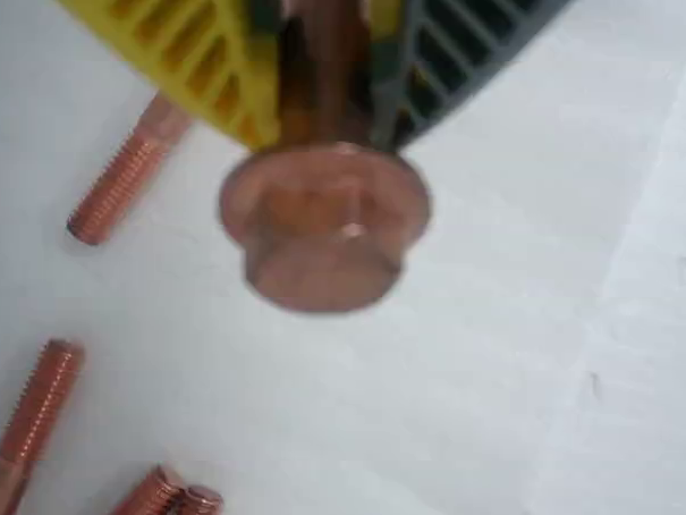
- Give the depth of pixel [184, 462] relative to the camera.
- approx. 9.1 inches
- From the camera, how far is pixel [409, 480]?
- approx. 9.1 inches
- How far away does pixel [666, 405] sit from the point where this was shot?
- approx. 9.3 inches
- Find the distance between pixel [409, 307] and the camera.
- approx. 9.2 inches
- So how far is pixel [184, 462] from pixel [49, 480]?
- approx. 2.5 inches
